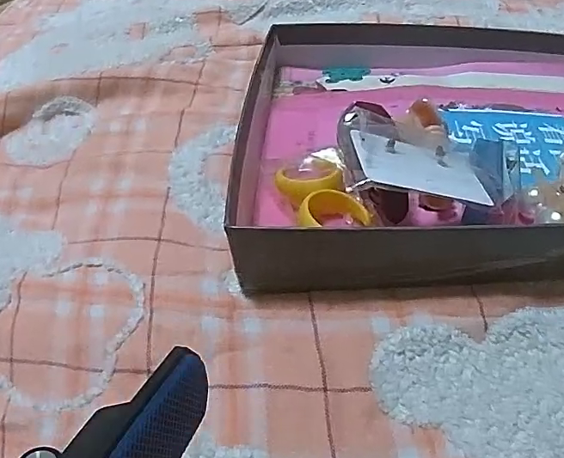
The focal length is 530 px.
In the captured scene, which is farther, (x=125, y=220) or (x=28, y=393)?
(x=125, y=220)

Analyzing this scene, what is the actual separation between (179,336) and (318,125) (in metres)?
0.172

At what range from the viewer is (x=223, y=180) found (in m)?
0.312

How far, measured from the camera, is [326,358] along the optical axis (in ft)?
0.730

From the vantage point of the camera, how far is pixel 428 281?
23.9cm

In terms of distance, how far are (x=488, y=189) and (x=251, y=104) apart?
0.149 m

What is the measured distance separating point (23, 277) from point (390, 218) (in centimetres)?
19.7

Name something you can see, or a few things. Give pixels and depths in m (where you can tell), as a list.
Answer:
- blue printed card [528,144]
- earring card [412,166]: 0.229 m
- orange plaid blanket [334,436]: 0.199 m
- shallow dark box [489,256]: 0.226 m

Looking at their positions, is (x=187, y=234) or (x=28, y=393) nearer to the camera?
(x=28, y=393)

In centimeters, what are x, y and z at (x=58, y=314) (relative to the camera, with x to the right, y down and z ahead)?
(-11.2, 4.2, 24.4)

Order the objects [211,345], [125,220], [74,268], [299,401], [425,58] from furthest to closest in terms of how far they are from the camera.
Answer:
[425,58]
[125,220]
[74,268]
[211,345]
[299,401]

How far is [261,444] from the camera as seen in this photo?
19.9 cm

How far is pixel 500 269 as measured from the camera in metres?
0.232

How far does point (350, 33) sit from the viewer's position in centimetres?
38.9

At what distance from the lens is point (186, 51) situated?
0.434 m

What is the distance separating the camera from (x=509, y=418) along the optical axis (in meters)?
0.194

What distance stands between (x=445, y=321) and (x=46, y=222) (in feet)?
0.766

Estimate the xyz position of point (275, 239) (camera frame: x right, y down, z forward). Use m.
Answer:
(-0.003, 0.004, 0.226)
